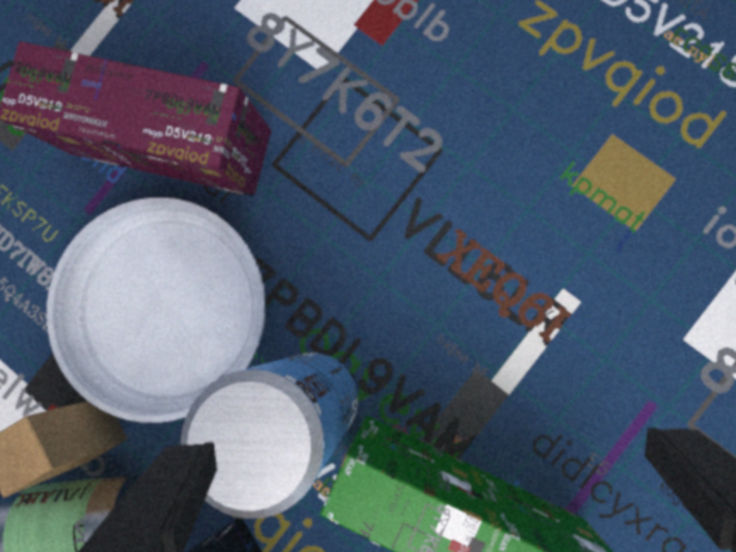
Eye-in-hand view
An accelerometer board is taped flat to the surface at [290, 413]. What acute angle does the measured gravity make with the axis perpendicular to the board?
0 degrees
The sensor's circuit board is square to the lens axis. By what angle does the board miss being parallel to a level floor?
7 degrees
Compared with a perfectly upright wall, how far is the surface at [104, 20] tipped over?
90 degrees
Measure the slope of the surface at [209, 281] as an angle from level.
0 degrees
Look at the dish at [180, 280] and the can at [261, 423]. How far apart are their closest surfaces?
0.5in
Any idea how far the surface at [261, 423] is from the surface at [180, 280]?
6.5in
